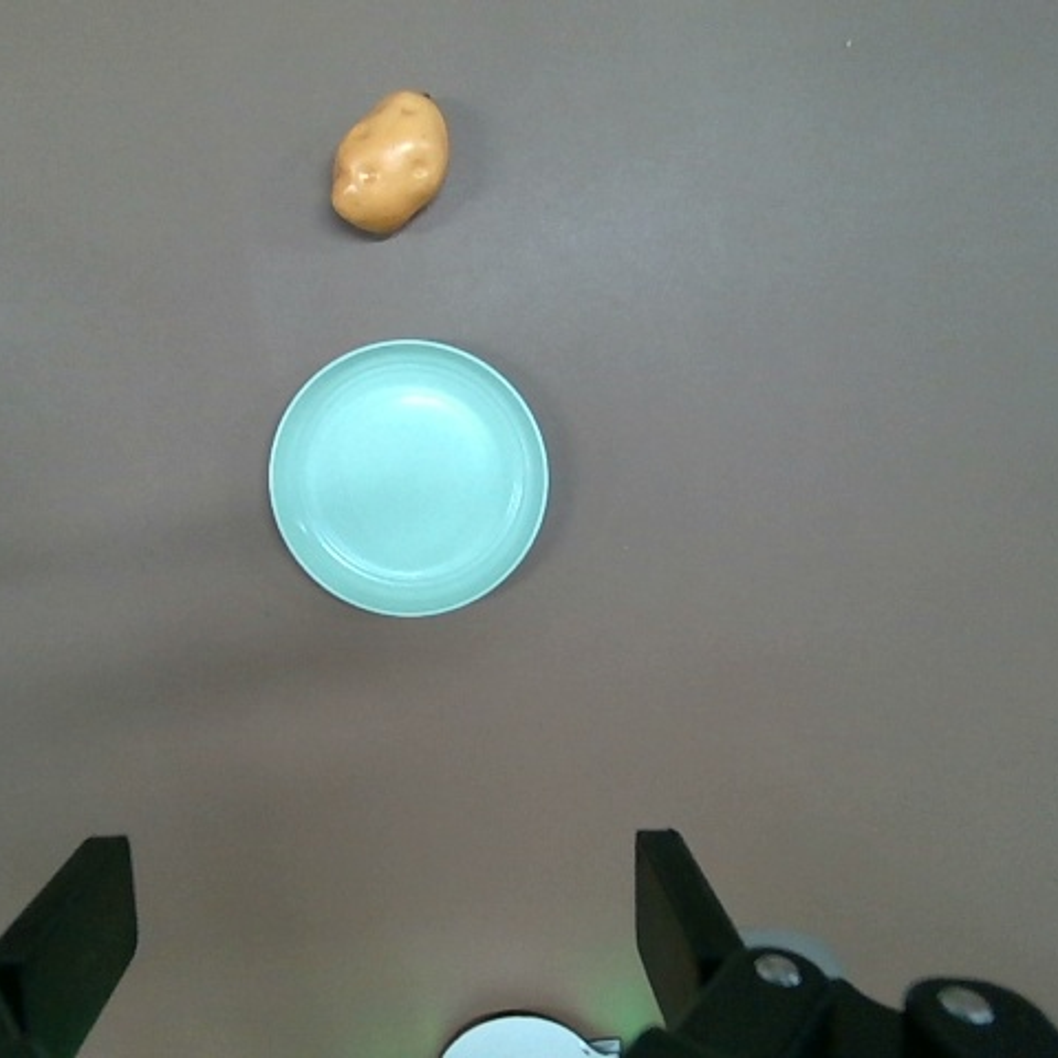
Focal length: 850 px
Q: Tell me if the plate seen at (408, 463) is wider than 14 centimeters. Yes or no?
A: Yes.
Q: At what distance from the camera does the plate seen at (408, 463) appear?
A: Around 614 millimeters.
